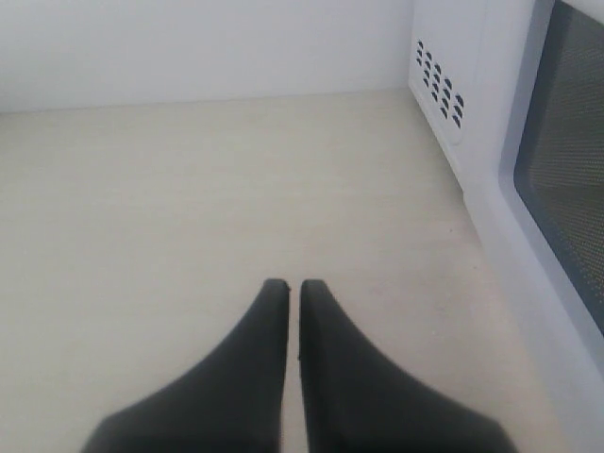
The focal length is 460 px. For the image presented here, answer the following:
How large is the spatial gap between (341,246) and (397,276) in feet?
0.174

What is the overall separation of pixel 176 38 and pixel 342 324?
1.751ft

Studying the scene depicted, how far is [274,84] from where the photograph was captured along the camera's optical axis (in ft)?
1.943

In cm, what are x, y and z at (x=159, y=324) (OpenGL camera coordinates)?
(-9.9, -8.3, -32.7)

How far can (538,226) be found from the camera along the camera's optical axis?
11.59 inches

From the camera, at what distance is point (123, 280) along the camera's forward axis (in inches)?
14.35

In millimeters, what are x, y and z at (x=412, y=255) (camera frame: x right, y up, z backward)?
(88, -39, -364)

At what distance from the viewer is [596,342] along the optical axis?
221 millimetres

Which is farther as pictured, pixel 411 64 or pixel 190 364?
pixel 411 64

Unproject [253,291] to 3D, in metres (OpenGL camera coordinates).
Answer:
(-0.035, -0.064, -0.345)

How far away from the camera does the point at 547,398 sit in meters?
0.260

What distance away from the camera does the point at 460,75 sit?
0.386 meters

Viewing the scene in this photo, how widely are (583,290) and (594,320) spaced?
0.018 metres

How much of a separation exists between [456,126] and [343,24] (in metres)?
0.219

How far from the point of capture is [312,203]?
42.5cm

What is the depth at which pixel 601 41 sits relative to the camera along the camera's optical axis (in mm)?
221

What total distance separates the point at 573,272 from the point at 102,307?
0.308 metres

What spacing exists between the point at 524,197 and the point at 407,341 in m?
0.125

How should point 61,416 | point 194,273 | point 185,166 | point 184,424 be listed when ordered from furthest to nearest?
point 185,166 > point 194,273 > point 61,416 > point 184,424

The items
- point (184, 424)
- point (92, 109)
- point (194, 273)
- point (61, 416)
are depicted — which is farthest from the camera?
point (92, 109)

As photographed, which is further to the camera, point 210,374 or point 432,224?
point 432,224

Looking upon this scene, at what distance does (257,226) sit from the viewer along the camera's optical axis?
405 millimetres

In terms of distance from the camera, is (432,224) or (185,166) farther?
(185,166)
